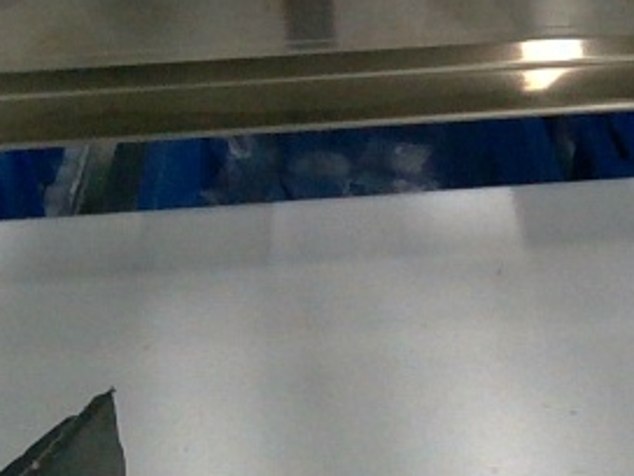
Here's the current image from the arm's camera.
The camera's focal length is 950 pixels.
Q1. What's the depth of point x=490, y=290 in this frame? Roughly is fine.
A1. 378 mm

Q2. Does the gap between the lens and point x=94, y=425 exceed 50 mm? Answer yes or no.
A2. Yes

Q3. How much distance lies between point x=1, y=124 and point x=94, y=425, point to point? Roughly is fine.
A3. 255 mm

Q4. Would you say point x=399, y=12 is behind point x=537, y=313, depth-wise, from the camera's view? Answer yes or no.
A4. No

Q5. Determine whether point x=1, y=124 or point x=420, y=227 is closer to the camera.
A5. Point x=1, y=124

